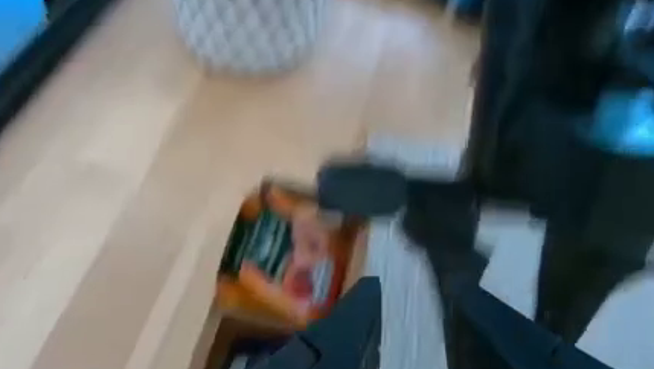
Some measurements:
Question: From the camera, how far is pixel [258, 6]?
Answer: Depth: 39 centimetres.

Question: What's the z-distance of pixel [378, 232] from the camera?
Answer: I'd say 37 centimetres.

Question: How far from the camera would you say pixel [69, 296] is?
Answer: It's about 30 centimetres away.

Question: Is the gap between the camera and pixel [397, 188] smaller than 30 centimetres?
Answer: Yes

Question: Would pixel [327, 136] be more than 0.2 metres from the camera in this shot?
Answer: Yes

